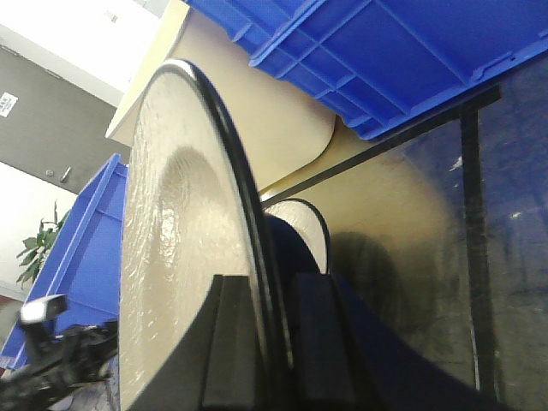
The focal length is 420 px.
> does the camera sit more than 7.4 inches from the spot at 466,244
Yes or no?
Yes
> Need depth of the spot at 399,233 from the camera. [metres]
0.378
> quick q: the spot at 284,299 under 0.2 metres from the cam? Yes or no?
Yes
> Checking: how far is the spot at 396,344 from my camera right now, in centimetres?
8.3
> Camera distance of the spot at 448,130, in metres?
0.391
